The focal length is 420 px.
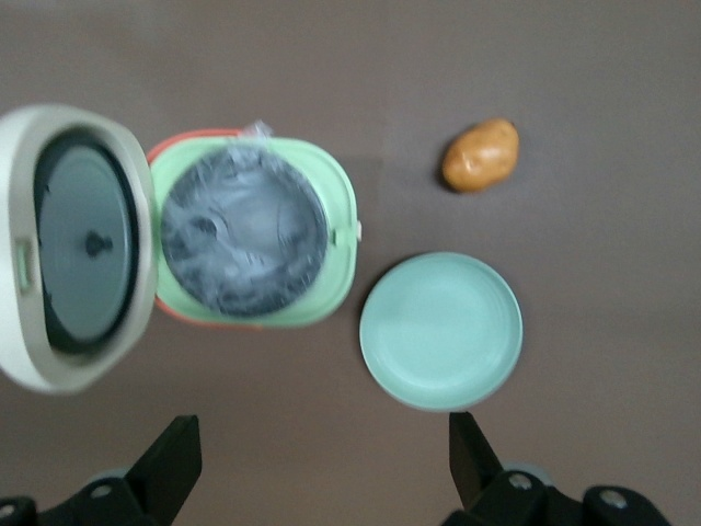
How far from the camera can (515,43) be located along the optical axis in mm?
482

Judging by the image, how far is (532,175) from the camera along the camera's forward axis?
0.504 m

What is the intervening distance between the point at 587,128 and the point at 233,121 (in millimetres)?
421

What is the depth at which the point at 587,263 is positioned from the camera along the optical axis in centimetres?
51.8

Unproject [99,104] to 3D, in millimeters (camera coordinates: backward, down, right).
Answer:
(-509, -194, -312)

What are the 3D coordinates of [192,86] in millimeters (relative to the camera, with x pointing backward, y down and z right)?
(-502, -213, -196)

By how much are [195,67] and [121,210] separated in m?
0.264

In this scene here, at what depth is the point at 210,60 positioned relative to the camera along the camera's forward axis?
19.55 inches

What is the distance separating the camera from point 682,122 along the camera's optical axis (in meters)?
0.488

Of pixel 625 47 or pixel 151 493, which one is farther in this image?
pixel 625 47

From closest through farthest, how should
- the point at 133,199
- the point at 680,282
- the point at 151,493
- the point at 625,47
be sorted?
the point at 151,493, the point at 133,199, the point at 625,47, the point at 680,282

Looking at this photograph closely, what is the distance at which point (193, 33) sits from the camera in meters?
0.492

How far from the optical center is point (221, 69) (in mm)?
498

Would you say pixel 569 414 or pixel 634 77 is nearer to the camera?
pixel 634 77

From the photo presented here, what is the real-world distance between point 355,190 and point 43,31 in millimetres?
416

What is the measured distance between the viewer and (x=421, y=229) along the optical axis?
20.45 inches

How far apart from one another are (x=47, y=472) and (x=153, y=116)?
0.517 meters

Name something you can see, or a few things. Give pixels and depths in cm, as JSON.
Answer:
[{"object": "dark inner pot", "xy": [243, 232], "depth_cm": 33.9}]
